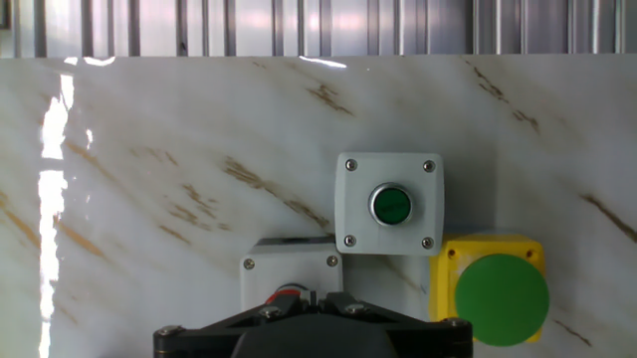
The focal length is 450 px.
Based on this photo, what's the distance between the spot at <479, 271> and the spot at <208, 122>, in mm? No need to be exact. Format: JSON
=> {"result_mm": 238}
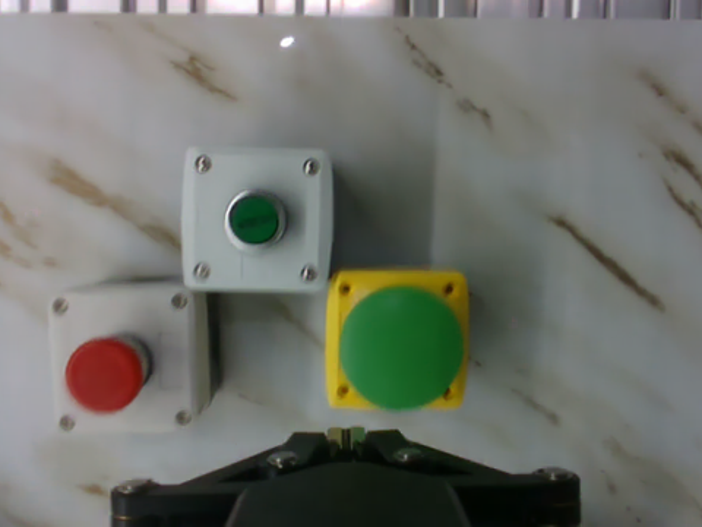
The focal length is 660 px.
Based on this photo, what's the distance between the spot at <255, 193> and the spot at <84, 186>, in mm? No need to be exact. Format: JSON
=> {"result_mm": 136}
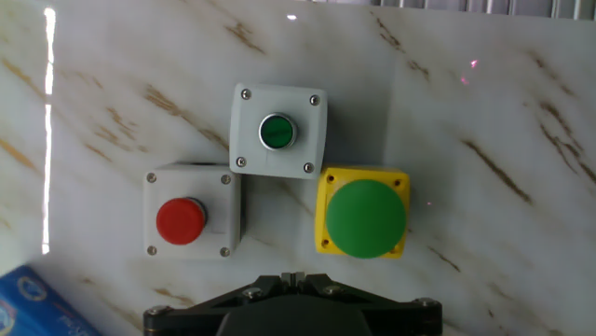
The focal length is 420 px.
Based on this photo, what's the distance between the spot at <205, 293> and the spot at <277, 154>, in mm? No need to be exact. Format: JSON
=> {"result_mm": 176}
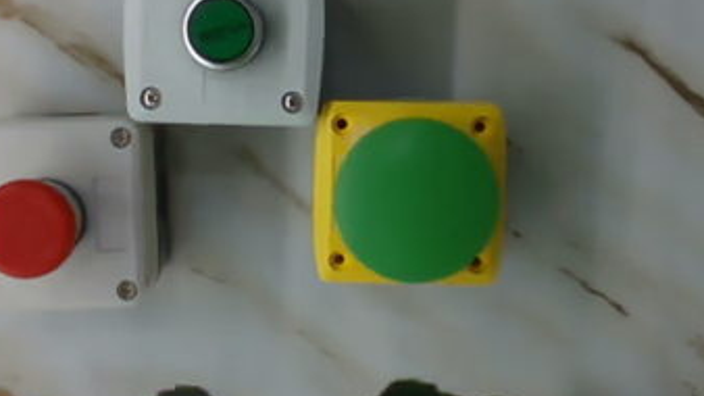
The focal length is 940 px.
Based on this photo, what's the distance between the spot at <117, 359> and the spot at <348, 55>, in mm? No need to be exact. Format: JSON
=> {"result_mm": 171}
